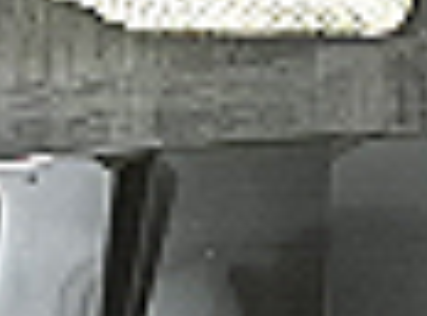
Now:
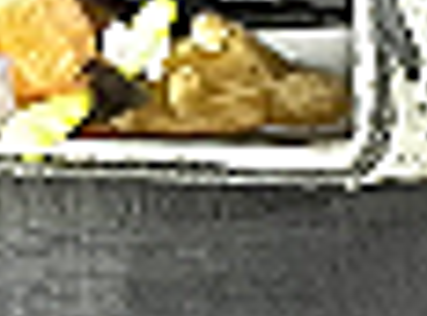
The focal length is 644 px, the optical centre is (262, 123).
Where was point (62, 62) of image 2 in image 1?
out of view
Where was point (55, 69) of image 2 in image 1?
out of view
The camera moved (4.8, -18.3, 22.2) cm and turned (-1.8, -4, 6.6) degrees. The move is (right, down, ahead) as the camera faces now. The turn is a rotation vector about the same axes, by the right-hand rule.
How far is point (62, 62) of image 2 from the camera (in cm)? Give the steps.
In image 1: out of view, so can't triangulate
Estimated depth ≈ 50.7 cm
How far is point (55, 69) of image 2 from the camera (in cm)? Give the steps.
In image 1: out of view, so can't triangulate
Estimated depth ≈ 50.9 cm
